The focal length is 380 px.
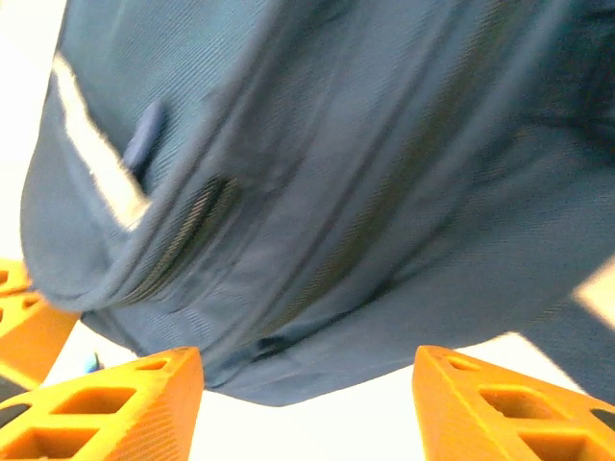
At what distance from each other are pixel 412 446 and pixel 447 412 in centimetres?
11.9

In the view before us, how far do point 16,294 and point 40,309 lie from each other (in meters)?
0.016

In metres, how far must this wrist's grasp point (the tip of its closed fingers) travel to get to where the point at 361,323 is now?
0.044

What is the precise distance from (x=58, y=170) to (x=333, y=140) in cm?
11.7

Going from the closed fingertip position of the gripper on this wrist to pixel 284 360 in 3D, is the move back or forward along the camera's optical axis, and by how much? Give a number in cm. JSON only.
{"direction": "forward", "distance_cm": 4.9}

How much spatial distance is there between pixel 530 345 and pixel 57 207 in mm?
188

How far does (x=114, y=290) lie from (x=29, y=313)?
0.076 metres

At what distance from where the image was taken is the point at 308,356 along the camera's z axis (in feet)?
0.460

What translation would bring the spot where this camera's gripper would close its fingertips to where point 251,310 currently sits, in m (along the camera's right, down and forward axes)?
(-0.017, -0.009, 0.022)

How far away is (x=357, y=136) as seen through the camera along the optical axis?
9.5 cm

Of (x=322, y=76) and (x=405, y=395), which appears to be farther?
(x=405, y=395)

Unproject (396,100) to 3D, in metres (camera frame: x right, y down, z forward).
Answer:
(0.022, -0.031, 0.092)

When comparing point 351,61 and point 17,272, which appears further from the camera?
point 17,272

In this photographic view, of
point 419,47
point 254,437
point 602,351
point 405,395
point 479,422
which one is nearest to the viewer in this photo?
point 479,422

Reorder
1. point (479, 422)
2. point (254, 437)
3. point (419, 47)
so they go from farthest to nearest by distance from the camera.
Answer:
point (254, 437) > point (419, 47) > point (479, 422)

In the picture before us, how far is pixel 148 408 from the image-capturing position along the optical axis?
0.066 metres

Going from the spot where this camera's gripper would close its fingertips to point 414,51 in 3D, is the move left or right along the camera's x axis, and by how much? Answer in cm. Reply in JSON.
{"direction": "right", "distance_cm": 2.5}

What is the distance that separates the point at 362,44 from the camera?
90mm

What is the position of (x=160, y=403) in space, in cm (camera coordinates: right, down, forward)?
(-2.7, 3.3, 7.1)

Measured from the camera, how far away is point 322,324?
0.137 m

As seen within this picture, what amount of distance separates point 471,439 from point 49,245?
14.8cm

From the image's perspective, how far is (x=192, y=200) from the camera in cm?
8.9

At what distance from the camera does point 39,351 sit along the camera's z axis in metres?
0.153

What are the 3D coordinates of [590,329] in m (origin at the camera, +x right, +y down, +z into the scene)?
(0.101, 0.036, 0.133)

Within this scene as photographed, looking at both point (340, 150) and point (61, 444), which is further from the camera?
point (340, 150)

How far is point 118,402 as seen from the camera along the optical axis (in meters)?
0.073

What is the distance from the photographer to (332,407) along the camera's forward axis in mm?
199
